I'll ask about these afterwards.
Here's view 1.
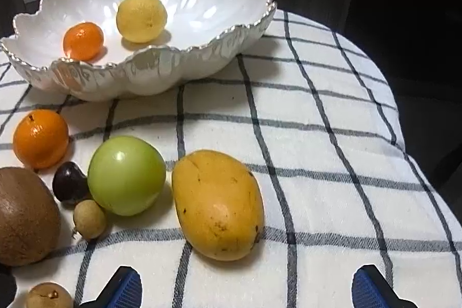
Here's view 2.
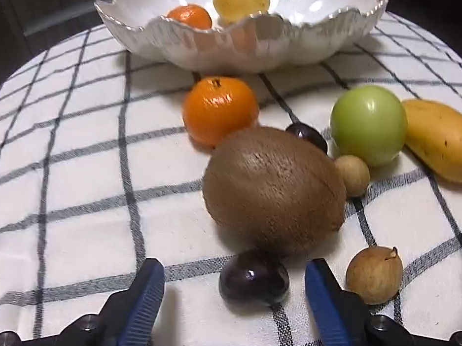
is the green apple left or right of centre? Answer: right
